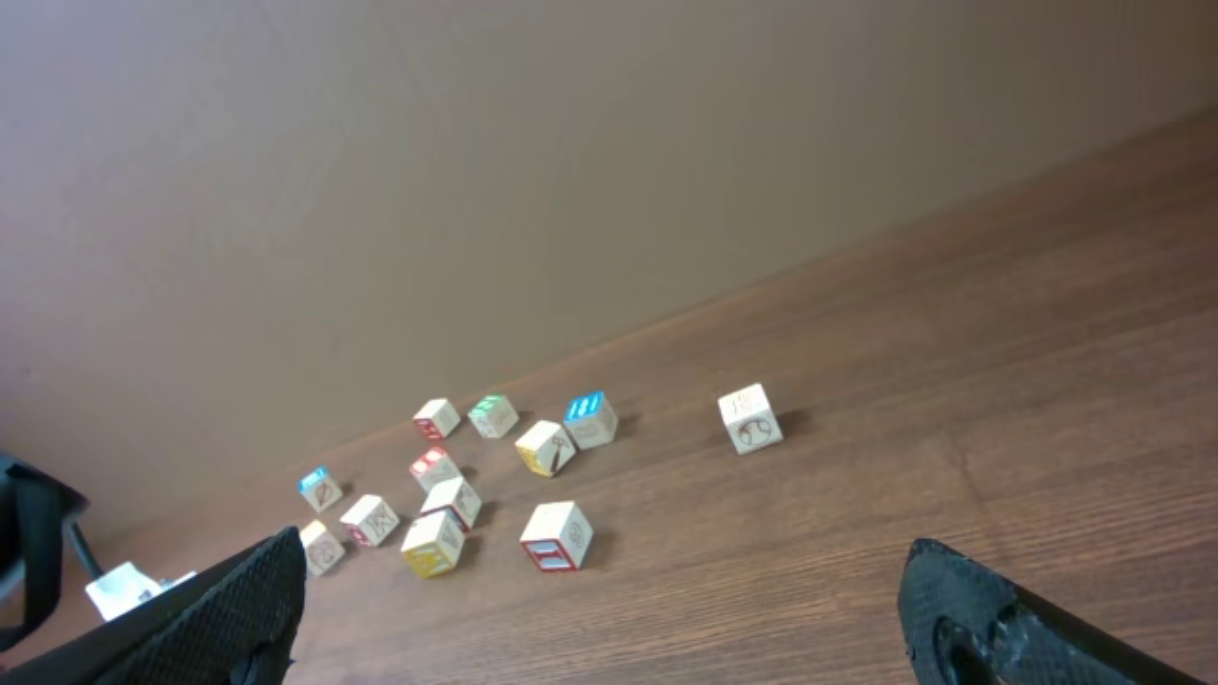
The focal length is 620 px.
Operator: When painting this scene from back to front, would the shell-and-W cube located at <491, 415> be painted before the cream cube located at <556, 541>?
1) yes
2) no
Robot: 1
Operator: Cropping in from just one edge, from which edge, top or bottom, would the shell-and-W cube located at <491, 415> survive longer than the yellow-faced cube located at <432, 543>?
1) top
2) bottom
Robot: 2
